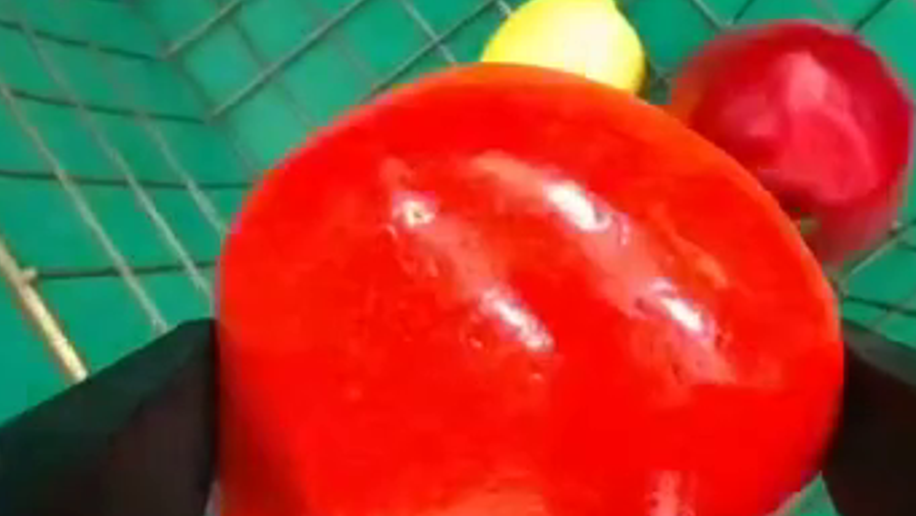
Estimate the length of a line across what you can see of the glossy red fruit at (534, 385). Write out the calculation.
Physical size: about 6.6 cm
Opposite edges: (224, 385), (842, 385)
Size in the image = 842 - 224 = 618 px
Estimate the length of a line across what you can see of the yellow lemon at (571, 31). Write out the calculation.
Physical size: about 4.0 cm
Opposite edges: (506, 18), (643, 46)
Size in the image = sqrt((643 - 506)^2 + (46 - 18)^2) = 140 px
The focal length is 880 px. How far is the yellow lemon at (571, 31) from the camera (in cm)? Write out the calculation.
Depth = focal length * physical size / size in the image = 880 * 4.0 / 140 = 25.1 cm
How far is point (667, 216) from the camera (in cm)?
8.6
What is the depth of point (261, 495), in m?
0.095
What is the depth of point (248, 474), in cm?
9.6
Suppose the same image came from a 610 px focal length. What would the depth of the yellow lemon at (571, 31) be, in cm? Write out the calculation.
Depth = focal length * physical size / size in the image = 610 * 4.0 / 140 = 17.4 cm
